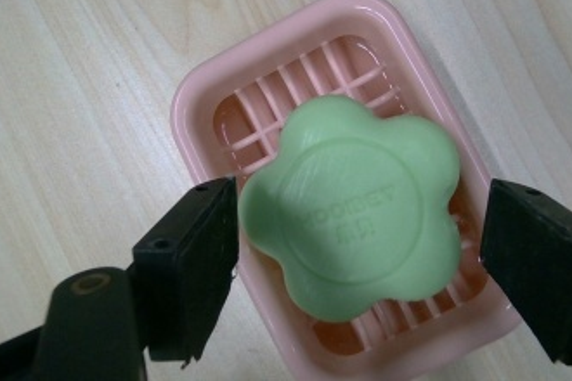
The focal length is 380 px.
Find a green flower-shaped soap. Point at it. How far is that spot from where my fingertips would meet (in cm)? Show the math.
Where the fingertips would meet: at (353, 194), depth ~ 11.2 cm
Green flower-shaped soap: at (345, 217), depth ~ 9.9 cm
Ahead = object depth - fingertip depth = 9.9 - 11.2 = -1.3 cm
Right of the fingertips ~ -0.3 cm
Down from the fingertips ~ 0.5 cm
Distance = sqrt(ahead**2 + right**2 + down**2) = sqrt((-1.3)**2 + (-0.3)**2 + 0.5**2) = 1.4 cm
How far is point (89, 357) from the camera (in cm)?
4.8
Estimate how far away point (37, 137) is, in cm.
16.4
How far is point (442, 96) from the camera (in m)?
0.118
